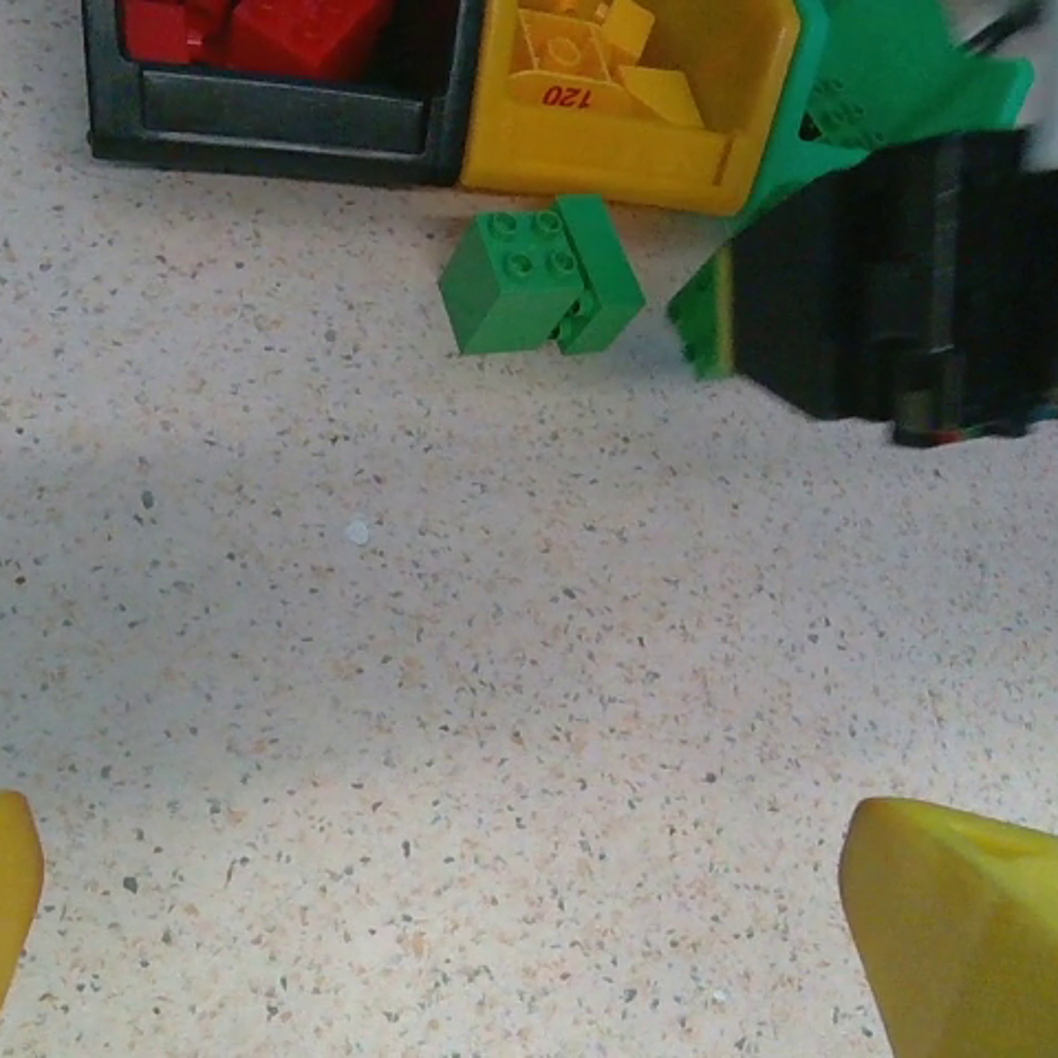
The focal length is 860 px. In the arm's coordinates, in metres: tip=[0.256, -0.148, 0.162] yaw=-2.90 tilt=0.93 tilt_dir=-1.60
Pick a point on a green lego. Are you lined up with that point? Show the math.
Green lego: pixel (510, 281)
Going straight down, the gripper lands at: (247, 876)
Gap right in the image ≈ 0.063 m
Gap up in the image ≈ 0.179 m
Image right, in the arm's axes = (cos(yaw), sin(yaw)) = (cos(-2.90), sin(-2.90)) = (-0.971, -0.239)
Image up, in the arm's axes = (-sin(yaw), cos(yaw)) = (0.239, -0.971)
Move = gap right · image right + gap up · image up = 0.063 · (-0.971, -0.239) + 0.179 · (0.239, -0.971) = (-0.018, -0.189) m
New position = tip + move = (0.256, -0.148) + (-0.018, -0.189) = (0.238, -0.337) m
Length of the move = √((-0.018)² + (-0.189)²) = 0.190 m
Lined up (within 0.02 m)? 0.190 ≥ 0.02, so no
